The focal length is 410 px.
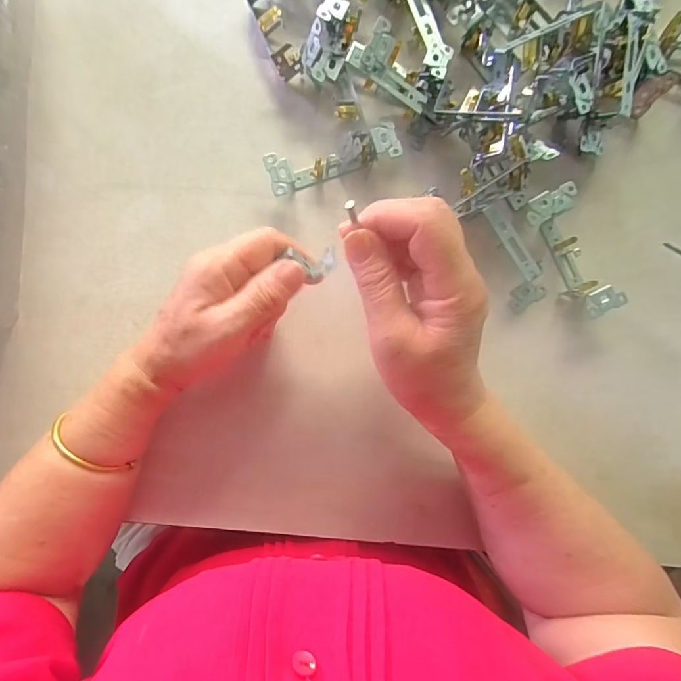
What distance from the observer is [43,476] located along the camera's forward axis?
24.9cm

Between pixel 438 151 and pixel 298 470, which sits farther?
pixel 438 151

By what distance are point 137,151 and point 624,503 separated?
1.691 ft

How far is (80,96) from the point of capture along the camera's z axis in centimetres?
34.4

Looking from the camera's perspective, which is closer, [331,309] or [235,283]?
[235,283]

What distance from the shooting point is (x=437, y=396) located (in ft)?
0.810

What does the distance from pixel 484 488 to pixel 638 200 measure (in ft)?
0.902

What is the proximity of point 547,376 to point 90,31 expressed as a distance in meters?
0.483

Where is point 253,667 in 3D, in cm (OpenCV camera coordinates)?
(-4.1, 15.5, 17.4)

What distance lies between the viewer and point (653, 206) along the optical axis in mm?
382

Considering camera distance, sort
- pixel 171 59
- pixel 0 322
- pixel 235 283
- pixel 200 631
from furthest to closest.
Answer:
pixel 171 59 → pixel 0 322 → pixel 235 283 → pixel 200 631

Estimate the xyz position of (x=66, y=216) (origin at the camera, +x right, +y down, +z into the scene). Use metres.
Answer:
(-0.232, -0.103, 0.334)

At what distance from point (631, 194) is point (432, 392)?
0.270 meters

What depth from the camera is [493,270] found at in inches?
14.52

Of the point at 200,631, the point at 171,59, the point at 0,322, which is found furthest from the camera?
the point at 171,59

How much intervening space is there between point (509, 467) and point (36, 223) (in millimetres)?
414

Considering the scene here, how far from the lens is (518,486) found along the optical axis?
0.900 ft

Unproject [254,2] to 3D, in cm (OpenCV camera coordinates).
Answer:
(-7.4, -27.2, 35.9)

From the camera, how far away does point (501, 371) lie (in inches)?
14.65

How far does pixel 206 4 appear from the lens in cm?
36.1

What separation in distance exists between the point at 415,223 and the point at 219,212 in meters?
0.194

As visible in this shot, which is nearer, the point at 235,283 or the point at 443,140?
the point at 235,283

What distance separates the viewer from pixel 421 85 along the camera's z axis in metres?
0.345
